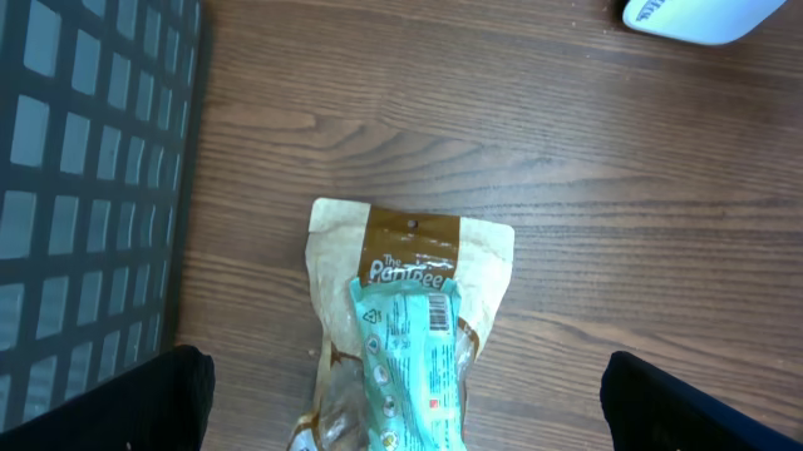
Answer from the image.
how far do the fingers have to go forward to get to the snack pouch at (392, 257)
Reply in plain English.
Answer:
Close to 179 mm.
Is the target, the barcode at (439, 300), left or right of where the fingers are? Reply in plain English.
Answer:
Right, judging by the image.
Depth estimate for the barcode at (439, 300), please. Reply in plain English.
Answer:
It's 275 mm away.
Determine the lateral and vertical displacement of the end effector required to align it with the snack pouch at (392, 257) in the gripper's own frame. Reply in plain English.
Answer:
Aligning the claw with the snack pouch at (392, 257) in the tool frame takes 7 mm left and 75 mm down.
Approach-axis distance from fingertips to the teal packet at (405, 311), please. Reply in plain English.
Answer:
Around 144 mm forward.
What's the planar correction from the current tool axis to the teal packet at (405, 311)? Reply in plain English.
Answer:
Move the gripper 3 mm right and 95 mm down.
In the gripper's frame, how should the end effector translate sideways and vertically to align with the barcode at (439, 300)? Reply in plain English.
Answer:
The alignment correction needed for the barcode at (439, 300) in gripper coordinates is 25 mm right and 93 mm down.
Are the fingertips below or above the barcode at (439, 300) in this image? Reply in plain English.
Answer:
In the image, the fingertips are below the barcode at (439, 300).
